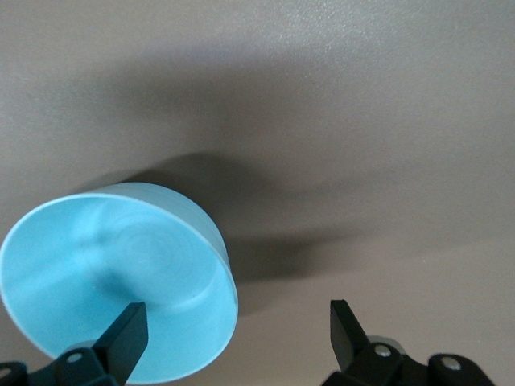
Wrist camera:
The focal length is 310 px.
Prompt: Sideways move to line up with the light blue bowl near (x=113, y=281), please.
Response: 8.7 cm to the left

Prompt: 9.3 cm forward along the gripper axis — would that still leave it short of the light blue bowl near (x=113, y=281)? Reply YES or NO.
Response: NO

